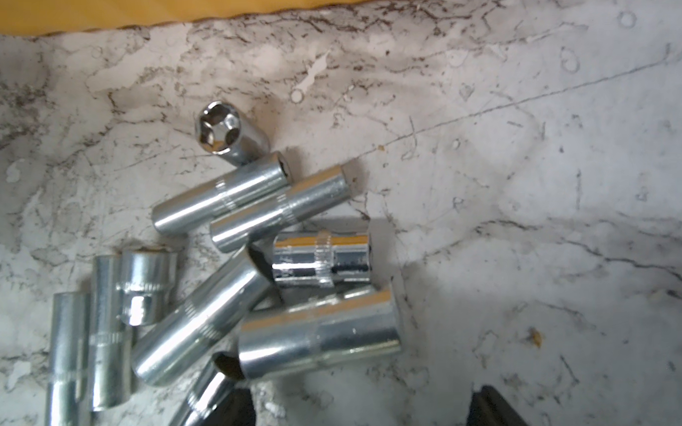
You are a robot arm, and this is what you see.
**Looking at this photo, what's the depth of the point at (x=654, y=73)? No need to be exact.**
approximately 10 centimetres

**Could you estimate how much farther the point at (x=178, y=39) is from the camera than the thick socket at (x=320, y=339)? No need to be exact.**
approximately 4 centimetres

**distance camera the point at (x=557, y=123)
No need to be exact.**
approximately 11 centimetres

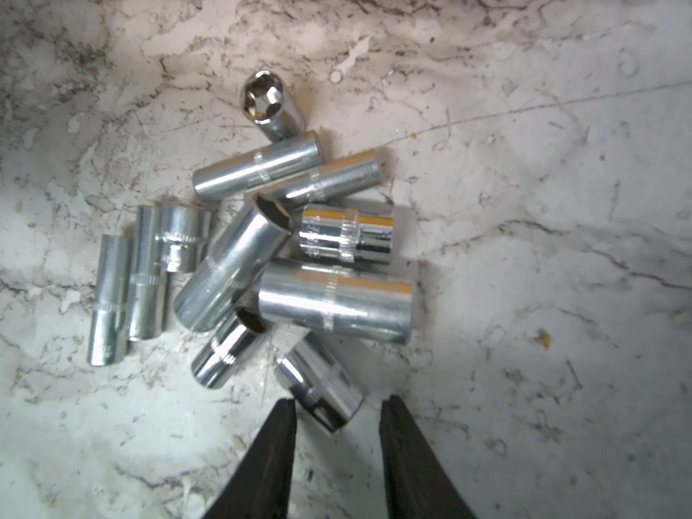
**Looking at this photo, what's the depth of the point at (x=425, y=474)? No need to be exact.**
approximately 7 centimetres

**distance camera the short socket at (x=321, y=392)
No need to be exact.**
approximately 9 centimetres

